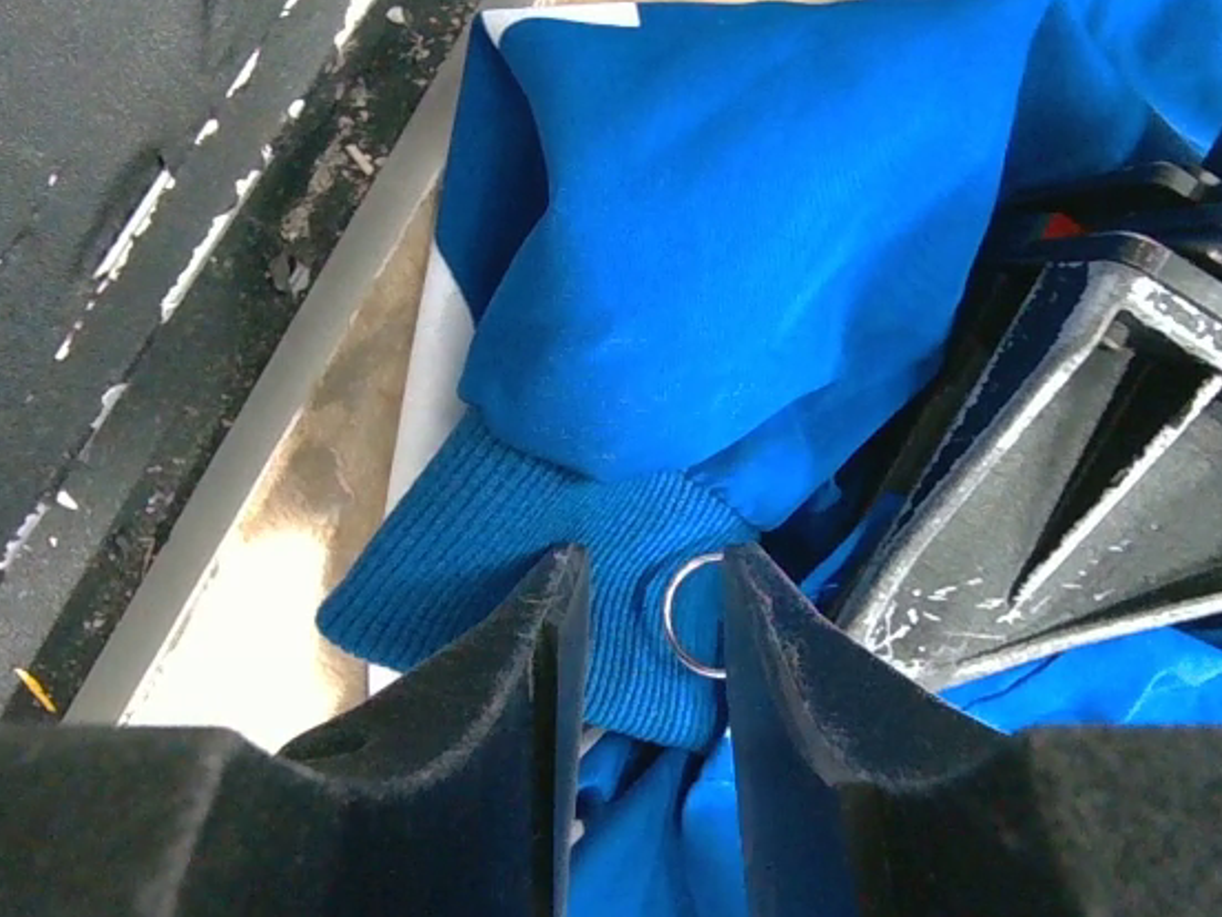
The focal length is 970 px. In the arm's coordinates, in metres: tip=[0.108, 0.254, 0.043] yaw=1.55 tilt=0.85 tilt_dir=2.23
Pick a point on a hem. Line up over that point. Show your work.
Hem: at (472, 557)
Where the gripper would land: (646, 555)
Offset right in the image ≈ -0.026 m
Offset up in the image ≈ 0.006 m
Image right, in the arm's axes = (cos(yaw), sin(yaw)) = (cos(1.55), sin(1.55)) = (0.021, 1.000)
Image up, in the arm's axes = (-sin(yaw), cos(yaw)) = (-1.000, 0.021)
Move = offset right · image right + offset up · image up = -0.026 · (0.021, 1.000) + 0.006 · (-1.000, 0.021) = (-0.007, -0.026) m
Target = tip + move = (0.108, 0.254) + (-0.007, -0.026) = (0.101, 0.228) m
Length of the move = √((-0.007)² + (-0.026)²) = 0.027 m
Already lined up (within 0.02 m)? 0.027 ≥ 0.02, so no
